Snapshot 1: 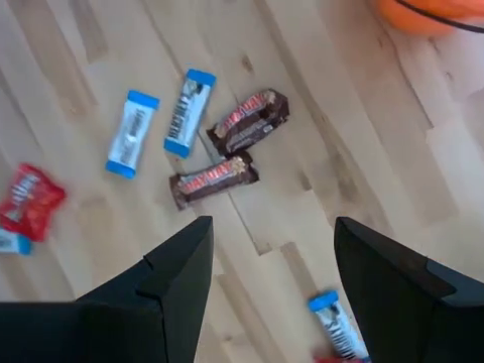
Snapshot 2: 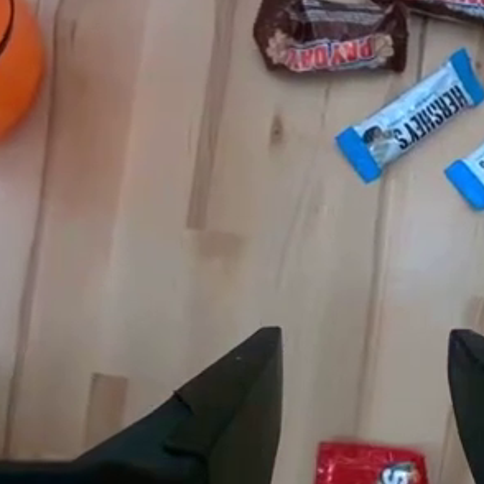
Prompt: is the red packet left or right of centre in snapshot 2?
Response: Right

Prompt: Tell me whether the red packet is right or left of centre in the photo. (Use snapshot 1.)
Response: Left

